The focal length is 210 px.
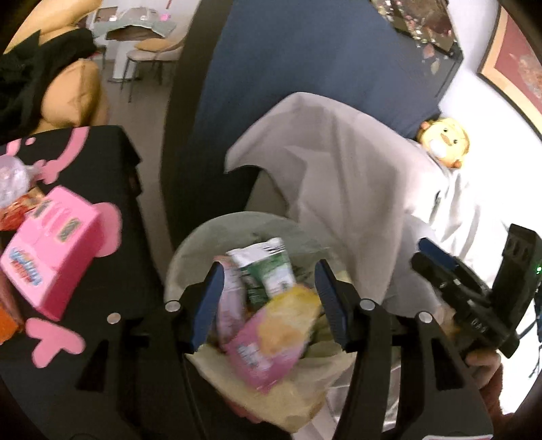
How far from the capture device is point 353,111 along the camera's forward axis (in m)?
0.30

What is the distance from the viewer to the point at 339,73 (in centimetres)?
34.2

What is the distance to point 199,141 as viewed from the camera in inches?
13.79

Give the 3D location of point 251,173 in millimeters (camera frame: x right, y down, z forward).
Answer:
(-39, -98, 466)

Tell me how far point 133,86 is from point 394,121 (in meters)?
2.48

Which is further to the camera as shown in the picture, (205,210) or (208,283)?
(205,210)

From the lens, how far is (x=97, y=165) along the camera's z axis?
22.0cm

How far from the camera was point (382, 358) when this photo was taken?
0.04 meters

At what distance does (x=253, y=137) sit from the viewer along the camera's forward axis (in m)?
0.38

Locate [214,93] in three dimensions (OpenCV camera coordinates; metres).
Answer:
(-0.087, -0.199, 0.289)

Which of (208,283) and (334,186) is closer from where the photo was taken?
(208,283)

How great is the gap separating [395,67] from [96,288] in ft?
2.36

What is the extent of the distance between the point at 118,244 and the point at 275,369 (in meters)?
0.20

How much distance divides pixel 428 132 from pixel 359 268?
0.81 meters

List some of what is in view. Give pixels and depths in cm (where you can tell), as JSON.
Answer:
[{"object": "cloth-covered seat", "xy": [339, 169], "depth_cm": 27.4}, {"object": "pink box", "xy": [51, 250]}, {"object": "blue partition", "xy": [305, 68], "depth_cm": 31.0}, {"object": "yellow duck plush", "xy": [444, 139]}, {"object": "lined trash bin", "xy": [190, 250], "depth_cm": 20.2}, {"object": "black table", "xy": [102, 162], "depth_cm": 22.8}]

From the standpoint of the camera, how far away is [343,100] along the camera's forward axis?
0.41 meters

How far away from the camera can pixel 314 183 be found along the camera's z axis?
11.94 inches

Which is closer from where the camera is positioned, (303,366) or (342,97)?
(303,366)
